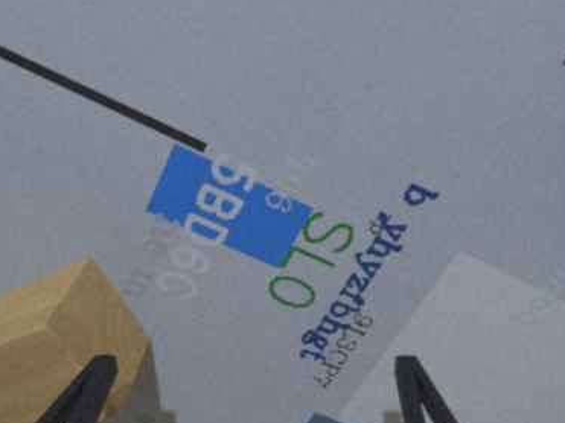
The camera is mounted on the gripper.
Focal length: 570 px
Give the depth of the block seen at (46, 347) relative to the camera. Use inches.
6.0 in.
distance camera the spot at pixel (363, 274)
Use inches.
Approximately 7.1 in.
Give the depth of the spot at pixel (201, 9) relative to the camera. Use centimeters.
I'd estimate 14.6 cm.
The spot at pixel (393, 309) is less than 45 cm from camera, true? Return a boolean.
true
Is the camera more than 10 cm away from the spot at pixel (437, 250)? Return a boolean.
true
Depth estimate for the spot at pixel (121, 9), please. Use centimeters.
About 14.7 cm from the camera.
